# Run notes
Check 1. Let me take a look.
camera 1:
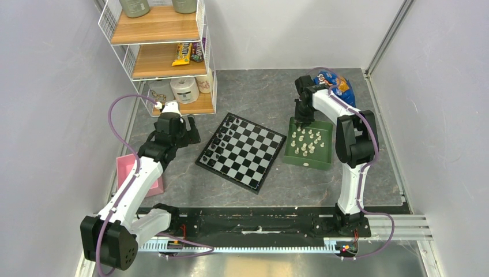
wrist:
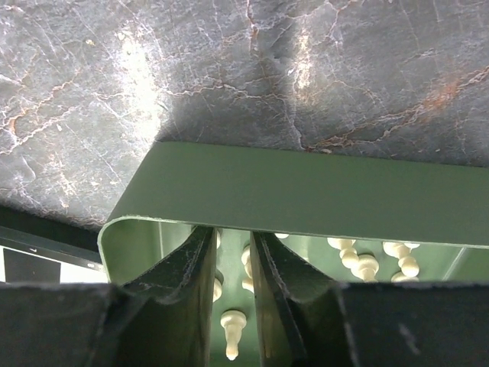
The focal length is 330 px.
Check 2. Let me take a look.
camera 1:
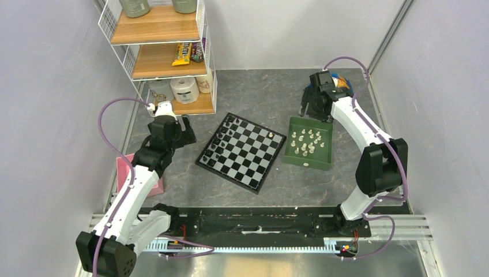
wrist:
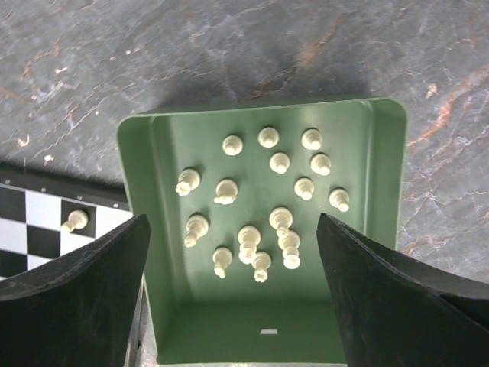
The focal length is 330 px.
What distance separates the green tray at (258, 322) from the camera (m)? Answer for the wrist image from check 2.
0.29
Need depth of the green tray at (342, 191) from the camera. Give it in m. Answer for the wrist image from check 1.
0.13
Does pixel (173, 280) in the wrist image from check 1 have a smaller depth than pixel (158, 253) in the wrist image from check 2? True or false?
True.
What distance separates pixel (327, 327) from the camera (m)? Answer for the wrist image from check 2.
0.28
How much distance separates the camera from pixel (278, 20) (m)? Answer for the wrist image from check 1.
0.13
